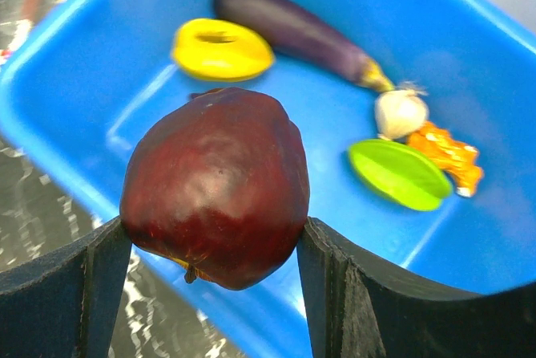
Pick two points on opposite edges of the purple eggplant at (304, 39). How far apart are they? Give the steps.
Physical size ~ 4.3 cm
Edges: (295, 57), (317, 17)
Apparent size = sqrt((317 - 295)**2 + (57 - 17)**2) = 46 px
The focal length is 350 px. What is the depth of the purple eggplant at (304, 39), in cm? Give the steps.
Distance = focal length * physical size / apparent size = 350 * 4.3 / 46 = 32.7 cm
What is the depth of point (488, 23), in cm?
25.6
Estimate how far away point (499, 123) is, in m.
0.310
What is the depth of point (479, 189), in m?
0.344
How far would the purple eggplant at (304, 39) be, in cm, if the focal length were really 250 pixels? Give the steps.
Distance = focal length * physical size / apparent size = 250 * 4.3 / 46 = 23.4 cm
